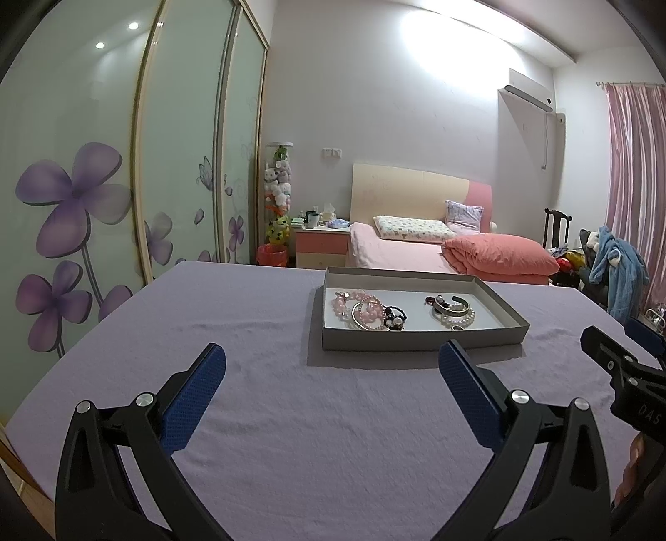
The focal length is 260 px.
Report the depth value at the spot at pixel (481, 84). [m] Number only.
1.84
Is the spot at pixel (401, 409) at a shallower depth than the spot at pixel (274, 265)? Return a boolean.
true
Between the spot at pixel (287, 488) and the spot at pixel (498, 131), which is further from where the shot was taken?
spot at pixel (498, 131)
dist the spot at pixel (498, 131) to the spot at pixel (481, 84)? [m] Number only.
0.56
